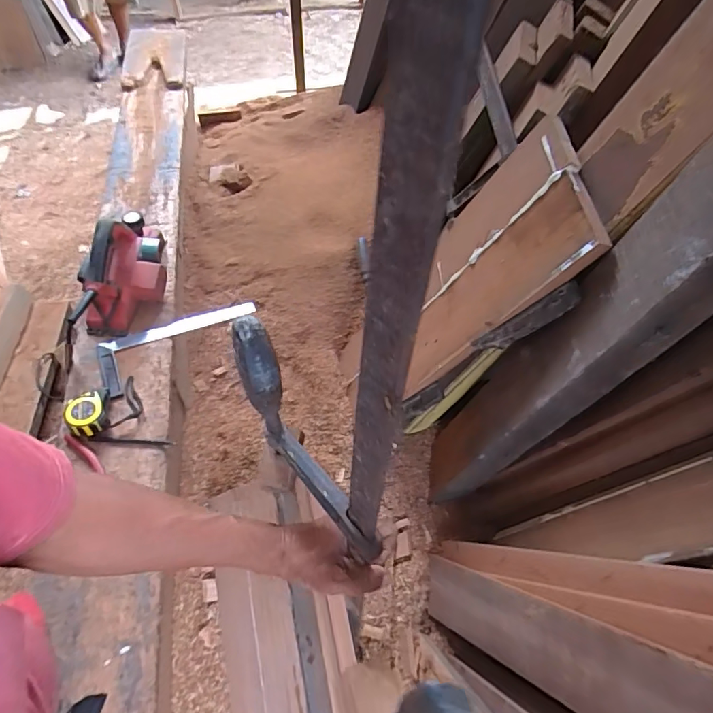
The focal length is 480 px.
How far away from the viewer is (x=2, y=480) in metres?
0.31

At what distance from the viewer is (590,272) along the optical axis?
619 millimetres

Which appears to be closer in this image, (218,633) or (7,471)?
(7,471)

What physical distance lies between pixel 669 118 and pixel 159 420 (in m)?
0.84

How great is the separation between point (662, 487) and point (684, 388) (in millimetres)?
118

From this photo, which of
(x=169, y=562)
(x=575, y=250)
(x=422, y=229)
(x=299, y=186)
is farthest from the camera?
(x=299, y=186)

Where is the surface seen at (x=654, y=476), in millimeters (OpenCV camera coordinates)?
(355, 143, 572)

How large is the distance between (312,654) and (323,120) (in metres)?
1.56

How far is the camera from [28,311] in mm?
1623

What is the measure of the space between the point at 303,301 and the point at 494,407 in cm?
60.7

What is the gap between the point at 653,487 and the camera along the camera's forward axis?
570 mm

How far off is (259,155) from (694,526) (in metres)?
1.56

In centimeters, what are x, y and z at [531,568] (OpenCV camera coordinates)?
(26.5, 32.1, 72.8)

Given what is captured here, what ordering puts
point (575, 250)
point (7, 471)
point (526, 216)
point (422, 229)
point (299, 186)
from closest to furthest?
point (422, 229) → point (7, 471) → point (575, 250) → point (526, 216) → point (299, 186)

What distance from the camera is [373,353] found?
0.780 feet

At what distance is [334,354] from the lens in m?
1.19

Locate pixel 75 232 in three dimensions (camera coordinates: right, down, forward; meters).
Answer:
(-1.214, -0.537, 2.083)

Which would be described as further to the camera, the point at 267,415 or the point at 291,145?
the point at 291,145

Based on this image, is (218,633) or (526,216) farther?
(218,633)

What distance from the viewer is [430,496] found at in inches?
40.66

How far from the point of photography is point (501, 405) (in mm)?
783

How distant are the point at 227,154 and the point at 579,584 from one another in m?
1.58

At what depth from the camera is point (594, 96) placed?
2.221ft
